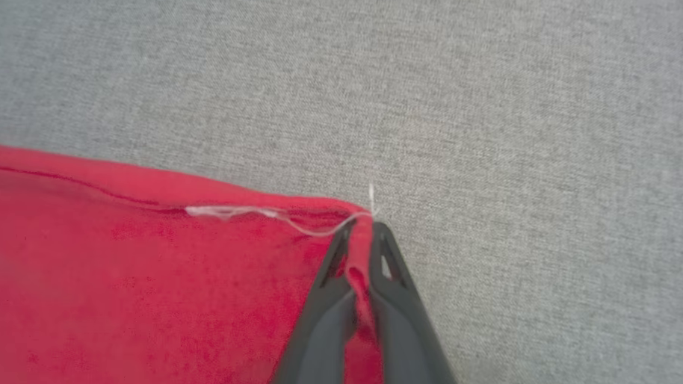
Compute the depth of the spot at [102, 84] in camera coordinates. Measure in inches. about 6.3 inches
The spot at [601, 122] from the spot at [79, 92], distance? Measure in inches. about 8.6 inches
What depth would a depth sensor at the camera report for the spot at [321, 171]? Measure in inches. about 5.6 inches
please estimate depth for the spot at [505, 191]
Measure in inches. about 5.4 inches
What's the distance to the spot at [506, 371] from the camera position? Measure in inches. about 4.9 inches
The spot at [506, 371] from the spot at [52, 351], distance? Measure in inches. about 6.4 inches
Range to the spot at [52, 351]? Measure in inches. about 5.2 inches
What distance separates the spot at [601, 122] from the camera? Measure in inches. about 5.5 inches
